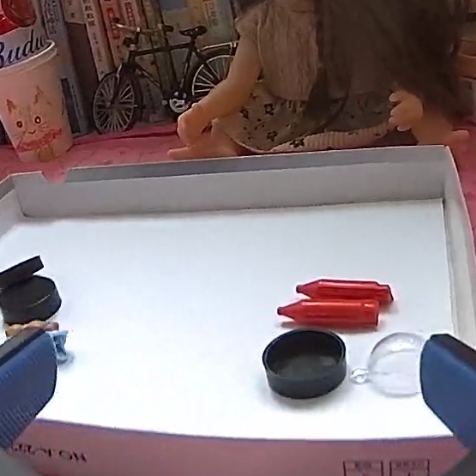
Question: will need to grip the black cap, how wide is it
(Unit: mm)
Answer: Looks like 34 mm.

